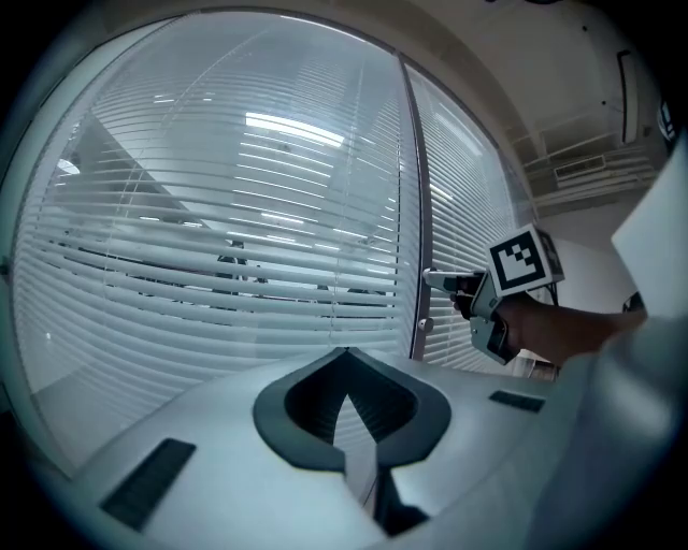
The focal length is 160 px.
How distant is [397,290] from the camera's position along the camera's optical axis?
0.974 feet

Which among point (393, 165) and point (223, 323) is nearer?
point (223, 323)

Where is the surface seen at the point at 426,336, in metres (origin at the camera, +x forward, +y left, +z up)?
(0.299, -0.165, -0.128)

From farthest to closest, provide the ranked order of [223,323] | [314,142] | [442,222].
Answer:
1. [442,222]
2. [314,142]
3. [223,323]

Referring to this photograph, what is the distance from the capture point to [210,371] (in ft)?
0.566

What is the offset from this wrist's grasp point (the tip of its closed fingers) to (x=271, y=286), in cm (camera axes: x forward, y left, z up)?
(10.8, 11.2, 3.6)

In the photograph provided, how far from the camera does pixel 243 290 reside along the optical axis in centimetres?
20.2

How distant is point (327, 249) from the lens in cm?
25.2

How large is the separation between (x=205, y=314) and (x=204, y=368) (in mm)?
83

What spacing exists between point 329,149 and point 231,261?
0.257m

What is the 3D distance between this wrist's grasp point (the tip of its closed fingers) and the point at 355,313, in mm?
155

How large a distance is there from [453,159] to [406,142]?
234 millimetres

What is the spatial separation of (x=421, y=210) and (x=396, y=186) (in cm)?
7.5

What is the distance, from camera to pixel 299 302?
231 mm

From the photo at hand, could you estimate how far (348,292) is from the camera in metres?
0.262

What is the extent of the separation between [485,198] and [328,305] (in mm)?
750

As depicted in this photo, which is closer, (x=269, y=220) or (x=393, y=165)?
(x=269, y=220)

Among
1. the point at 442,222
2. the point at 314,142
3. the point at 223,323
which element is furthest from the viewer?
the point at 442,222

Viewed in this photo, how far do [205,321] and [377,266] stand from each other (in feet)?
0.924

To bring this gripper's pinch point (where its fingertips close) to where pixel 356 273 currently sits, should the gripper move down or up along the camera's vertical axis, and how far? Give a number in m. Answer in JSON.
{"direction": "up", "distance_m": 0.054}

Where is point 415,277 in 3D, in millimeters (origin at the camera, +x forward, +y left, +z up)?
(308, -140, -7)

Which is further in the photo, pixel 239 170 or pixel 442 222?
pixel 442 222

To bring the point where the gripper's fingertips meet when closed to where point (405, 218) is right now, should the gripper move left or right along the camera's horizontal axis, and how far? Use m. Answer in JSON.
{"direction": "right", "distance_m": 0.117}

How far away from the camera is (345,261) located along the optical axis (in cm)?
26.2

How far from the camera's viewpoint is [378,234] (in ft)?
0.944

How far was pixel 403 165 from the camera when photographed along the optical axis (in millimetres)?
324

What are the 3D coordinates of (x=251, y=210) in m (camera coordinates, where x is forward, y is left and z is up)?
(0.208, 0.137, 0.093)
